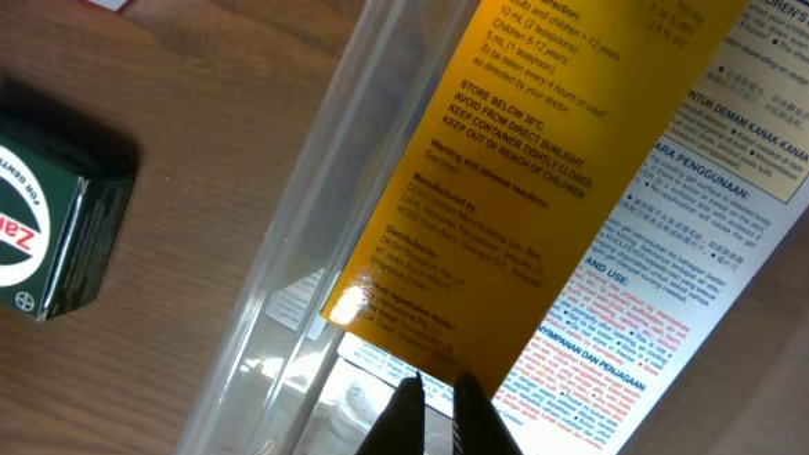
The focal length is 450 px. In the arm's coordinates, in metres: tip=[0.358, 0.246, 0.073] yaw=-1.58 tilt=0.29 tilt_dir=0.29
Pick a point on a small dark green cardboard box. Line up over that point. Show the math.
Small dark green cardboard box: at (65, 191)
Going straight down, the gripper lands at: (458, 299)
Offset right in the image ~ -0.142 m
Offset up in the image ~ 0.044 m
Image right, in the arm's axes = (cos(yaw), sin(yaw)) = (cos(-1.58), sin(-1.58)) = (-0.009, -1.000)
Image up, in the arm's axes = (-sin(yaw), cos(yaw)) = (1.000, -0.009)
Move = offset right * image right + offset up * image up = -0.142 * (-0.009, -1.000) + 0.044 * (1.000, -0.009) = (0.045, 0.142) m
New position = tip + move = (0.358, 0.246) + (0.045, 0.142) = (0.403, 0.388) m
Distance to move = sqrt(0.045**2 + 0.142**2) = 0.149 m
Lined up before moving (within 0.02 m)? 0.149 >= 0.02, so no
